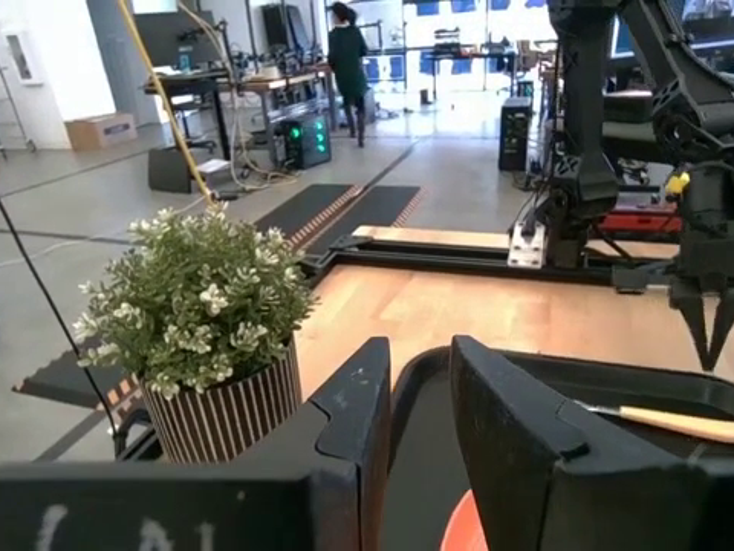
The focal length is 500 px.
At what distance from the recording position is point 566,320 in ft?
2.075

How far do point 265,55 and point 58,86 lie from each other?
239.6 cm

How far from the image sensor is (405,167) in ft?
14.094

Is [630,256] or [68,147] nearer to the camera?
[630,256]

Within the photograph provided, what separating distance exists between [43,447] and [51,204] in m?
2.933

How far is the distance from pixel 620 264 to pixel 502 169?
3507mm

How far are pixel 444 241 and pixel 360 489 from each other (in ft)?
2.700

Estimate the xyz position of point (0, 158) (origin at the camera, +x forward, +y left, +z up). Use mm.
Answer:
(5429, 3992, 1274)

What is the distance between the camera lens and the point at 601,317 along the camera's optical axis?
63.4 centimetres

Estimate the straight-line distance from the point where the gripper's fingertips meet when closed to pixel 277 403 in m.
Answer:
0.327

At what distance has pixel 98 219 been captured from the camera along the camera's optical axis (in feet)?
11.729

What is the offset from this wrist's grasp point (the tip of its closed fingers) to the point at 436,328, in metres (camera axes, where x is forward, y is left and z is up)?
(0.531, -0.078, -0.048)

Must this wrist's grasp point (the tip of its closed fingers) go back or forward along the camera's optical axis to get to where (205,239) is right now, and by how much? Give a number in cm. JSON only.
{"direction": "forward", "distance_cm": 25.4}

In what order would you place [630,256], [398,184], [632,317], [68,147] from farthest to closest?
[68,147], [398,184], [630,256], [632,317]

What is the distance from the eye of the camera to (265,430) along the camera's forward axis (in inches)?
16.18

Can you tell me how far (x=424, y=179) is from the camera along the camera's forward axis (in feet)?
12.860

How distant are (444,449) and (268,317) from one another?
0.684ft

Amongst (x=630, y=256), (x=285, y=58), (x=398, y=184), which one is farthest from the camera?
(x=285, y=58)

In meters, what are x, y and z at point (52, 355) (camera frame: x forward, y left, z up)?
(2.229, 1.411, -0.362)

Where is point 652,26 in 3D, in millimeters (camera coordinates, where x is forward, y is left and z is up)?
(515, -301, 262)

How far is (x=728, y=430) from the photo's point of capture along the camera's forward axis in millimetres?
427

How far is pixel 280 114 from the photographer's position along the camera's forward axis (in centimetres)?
452.4

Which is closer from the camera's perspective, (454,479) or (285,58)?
(454,479)

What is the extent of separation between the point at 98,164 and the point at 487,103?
401.3cm

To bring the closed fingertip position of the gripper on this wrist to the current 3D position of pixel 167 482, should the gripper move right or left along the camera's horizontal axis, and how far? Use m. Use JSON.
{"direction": "left", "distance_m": 0.026}

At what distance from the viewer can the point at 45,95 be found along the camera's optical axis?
206.28 inches

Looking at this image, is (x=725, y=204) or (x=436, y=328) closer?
(x=725, y=204)
